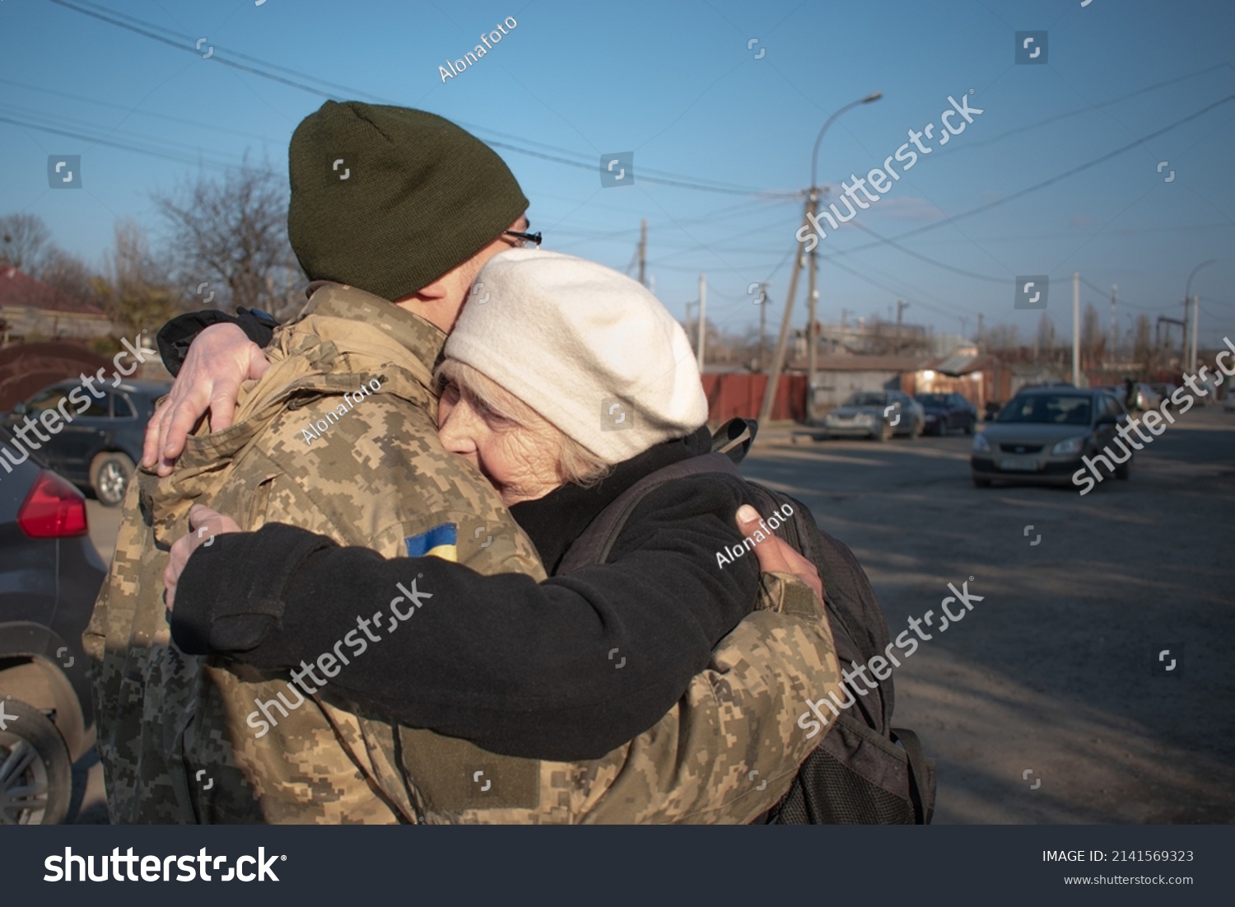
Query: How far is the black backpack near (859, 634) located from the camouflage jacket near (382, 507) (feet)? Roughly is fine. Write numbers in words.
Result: two feet
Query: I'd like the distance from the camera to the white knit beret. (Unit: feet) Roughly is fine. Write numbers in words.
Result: four feet
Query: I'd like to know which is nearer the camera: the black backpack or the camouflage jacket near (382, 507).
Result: the camouflage jacket
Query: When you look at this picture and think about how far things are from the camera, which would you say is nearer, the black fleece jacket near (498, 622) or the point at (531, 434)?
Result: the black fleece jacket near (498, 622)
